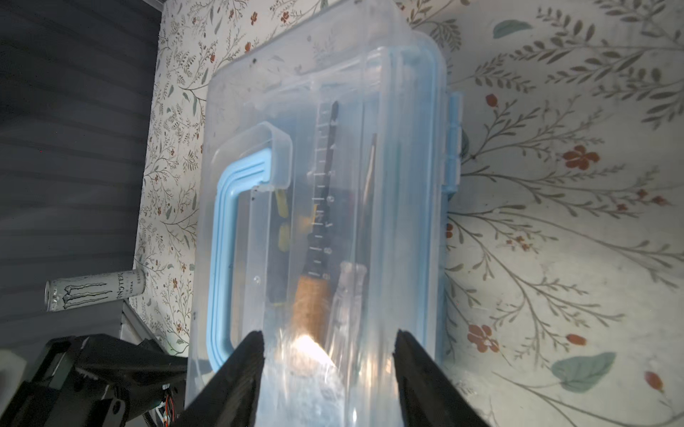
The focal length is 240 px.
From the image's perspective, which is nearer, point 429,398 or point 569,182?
point 429,398

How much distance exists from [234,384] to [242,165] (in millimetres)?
103

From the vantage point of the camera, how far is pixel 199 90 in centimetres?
44.7

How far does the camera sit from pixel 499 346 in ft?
0.54

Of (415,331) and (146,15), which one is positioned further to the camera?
(146,15)

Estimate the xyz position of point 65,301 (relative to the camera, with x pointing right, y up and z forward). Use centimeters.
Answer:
(-49.7, -16.4, 44.9)

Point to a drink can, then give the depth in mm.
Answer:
[94,290], 481 mm

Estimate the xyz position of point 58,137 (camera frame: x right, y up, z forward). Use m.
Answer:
(-0.578, 0.140, 0.508)

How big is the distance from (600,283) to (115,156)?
2.735ft

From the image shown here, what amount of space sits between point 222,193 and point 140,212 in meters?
0.60

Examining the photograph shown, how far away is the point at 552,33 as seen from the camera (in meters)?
0.16

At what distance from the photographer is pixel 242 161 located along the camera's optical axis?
0.460 feet

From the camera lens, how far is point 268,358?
6.39 inches

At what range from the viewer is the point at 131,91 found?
59.5 cm

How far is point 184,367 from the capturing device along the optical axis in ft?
0.58

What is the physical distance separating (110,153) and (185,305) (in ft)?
1.39

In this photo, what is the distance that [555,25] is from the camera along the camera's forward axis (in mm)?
157

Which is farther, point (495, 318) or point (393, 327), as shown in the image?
point (495, 318)
